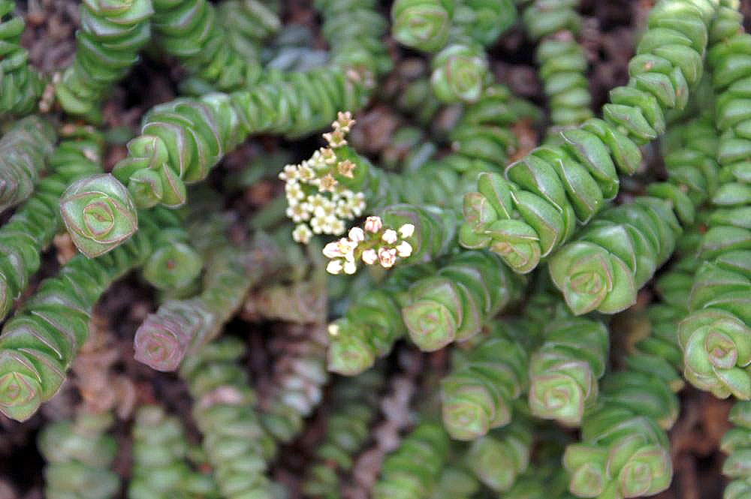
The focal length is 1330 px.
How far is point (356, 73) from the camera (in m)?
0.32
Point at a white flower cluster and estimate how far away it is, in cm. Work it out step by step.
Pixel: (322, 188)
Edges: (306, 242), (340, 113)
Apparent span = √((340 - 306)² + (242 - 113)²) = 133 px
Physical span ≈ 3.0 cm
Depth = focal length × physical span / apparent span = 1330 × 3.0 / 133 = 30.0 cm
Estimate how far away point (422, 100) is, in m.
0.34
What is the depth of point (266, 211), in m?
0.33
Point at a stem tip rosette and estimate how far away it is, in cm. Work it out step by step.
Pixel: (98, 214)
Edges: (88, 177), (107, 251)
Apparent span = √((107 - 88)² + (251 - 177)²) = 76 px
Physical span ≈ 1.5 cm
Depth = focal length × physical span / apparent span = 1330 × 1.5 / 76 = 26.2 cm
